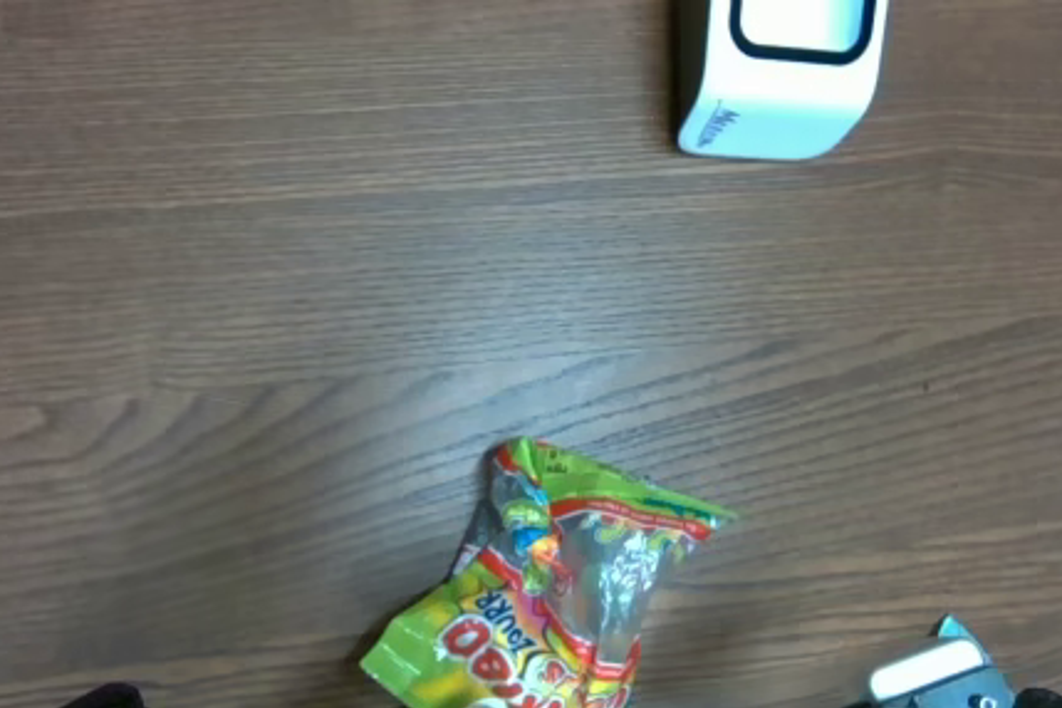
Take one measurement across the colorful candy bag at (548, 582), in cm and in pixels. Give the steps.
Physical span ≈ 11.8 cm
Edge pixels: (498, 696), (602, 463)
Apparent span = √((602 - 498)² + (696 - 463)²) = 255 px
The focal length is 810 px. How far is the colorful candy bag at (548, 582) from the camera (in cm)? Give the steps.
Depth = focal length · physical span / apparent span = 810 · 11.8 / 255 = 37.5 cm
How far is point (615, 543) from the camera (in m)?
0.365
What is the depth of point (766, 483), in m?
0.437
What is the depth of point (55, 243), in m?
0.373
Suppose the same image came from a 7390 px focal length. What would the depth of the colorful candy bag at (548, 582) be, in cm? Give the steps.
Depth = focal length · physical span / apparent span = 7390 · 11.8 / 255 = 342.0 cm
